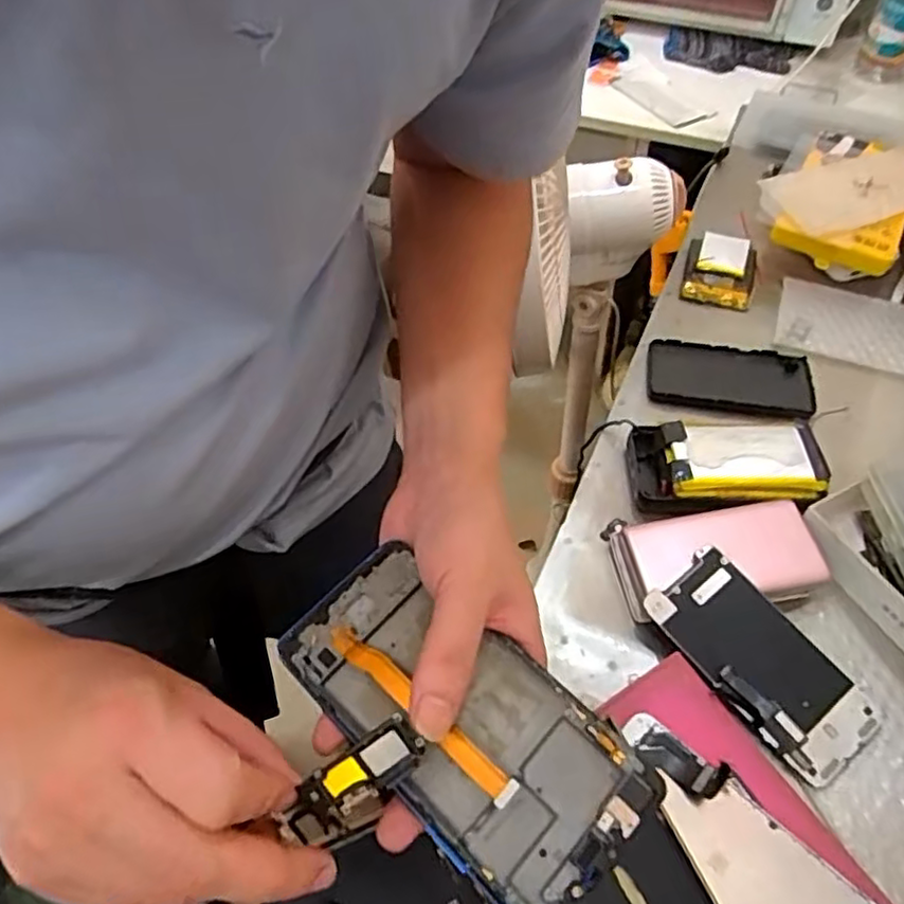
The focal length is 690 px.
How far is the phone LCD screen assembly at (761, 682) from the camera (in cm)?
43.4
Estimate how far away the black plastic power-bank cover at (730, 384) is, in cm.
58.9
